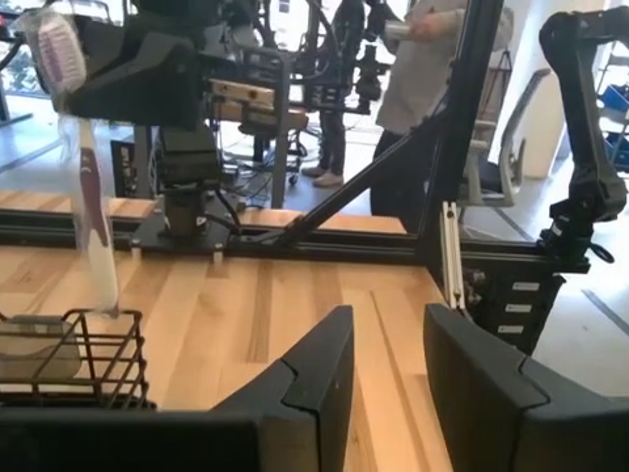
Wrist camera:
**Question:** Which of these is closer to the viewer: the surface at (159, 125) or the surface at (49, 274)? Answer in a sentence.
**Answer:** Between the surface at (159, 125) and the surface at (49, 274), the lens is nearest to the surface at (159, 125).

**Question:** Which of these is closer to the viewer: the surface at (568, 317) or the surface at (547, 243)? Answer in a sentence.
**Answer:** Between the surface at (568, 317) and the surface at (547, 243), the lens is nearest to the surface at (547, 243).

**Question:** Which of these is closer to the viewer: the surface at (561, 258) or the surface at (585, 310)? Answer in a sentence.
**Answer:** Between the surface at (561, 258) and the surface at (585, 310), the lens is nearest to the surface at (561, 258).

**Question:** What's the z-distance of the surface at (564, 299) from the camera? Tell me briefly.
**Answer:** Measured from the camera, the surface at (564, 299) is 2151mm away.

